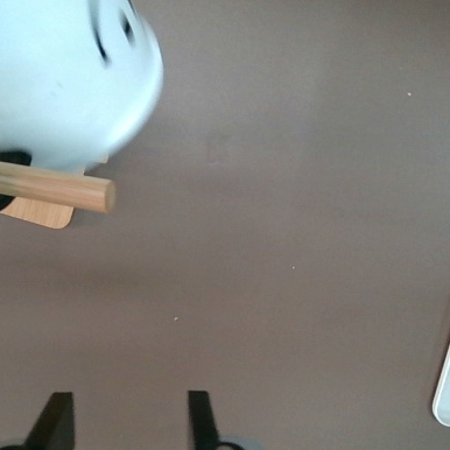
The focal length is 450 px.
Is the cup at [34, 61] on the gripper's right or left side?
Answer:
left
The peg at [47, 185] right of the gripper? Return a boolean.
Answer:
false
